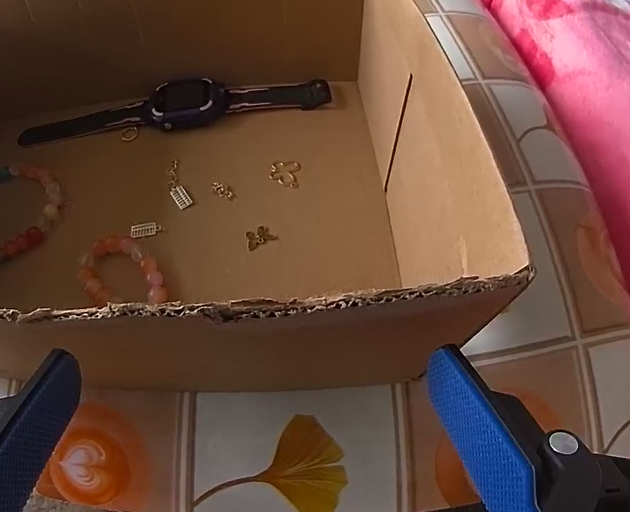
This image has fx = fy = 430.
### Of the two, the point at 366,344 and the point at 376,56, which one is farther back?
point at 376,56

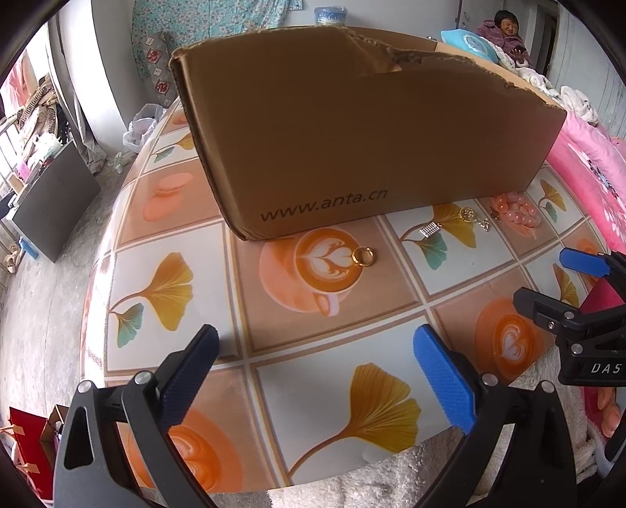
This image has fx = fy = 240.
### Of the two, the point at 303,229 and the point at 213,123, which one is farther back?
point at 303,229

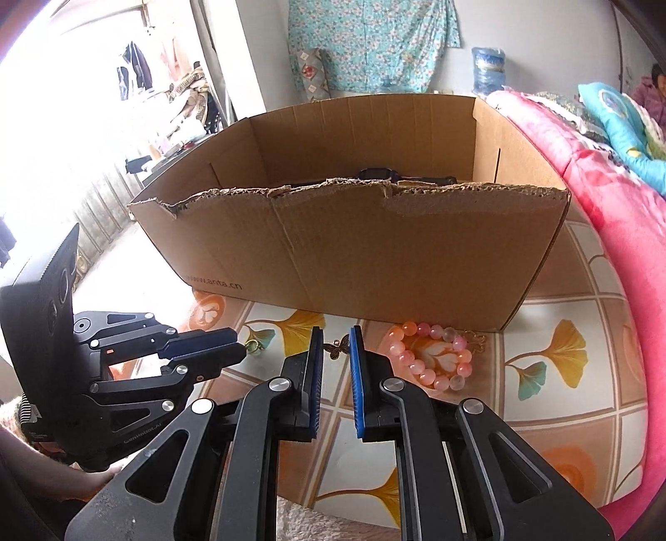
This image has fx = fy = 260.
### Of the two, the point at 263,144 and the point at 352,187, which one is farther back?
point at 263,144

